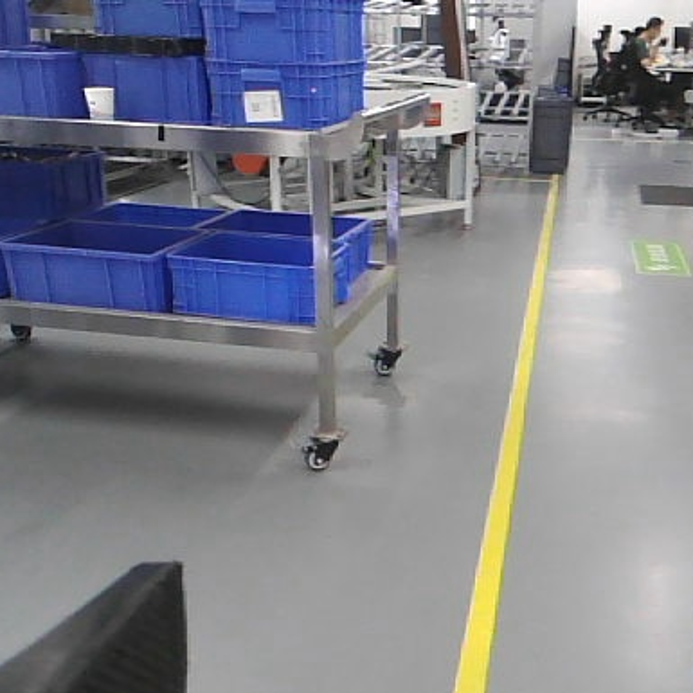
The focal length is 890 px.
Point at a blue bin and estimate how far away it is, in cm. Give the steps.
Position in the image: (105, 265)
Opposite edges: (7, 259), (166, 270)
Apparent size = √((166 − 7)² + (270 − 259)²) = 159 px
Actual size ≈ 44.5 cm
Depth = focal length × actual size / apparent size = 890 × 44.5 / 159 = 249.1 cm
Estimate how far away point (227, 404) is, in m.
2.811
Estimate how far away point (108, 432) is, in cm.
259.8
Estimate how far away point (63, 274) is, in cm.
239.3
